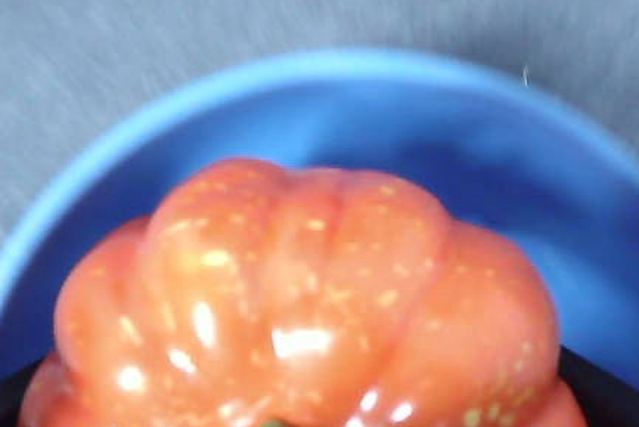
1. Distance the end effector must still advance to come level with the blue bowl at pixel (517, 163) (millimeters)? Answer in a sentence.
The remaining forward travel before the fingers are even with the blue bowl at pixel (517, 163) is 27 millimeters.
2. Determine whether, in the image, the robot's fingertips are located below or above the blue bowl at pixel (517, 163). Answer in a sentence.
In the image, the robot's fingertips are below the blue bowl at pixel (517, 163).
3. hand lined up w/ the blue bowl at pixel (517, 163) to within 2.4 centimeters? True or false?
false
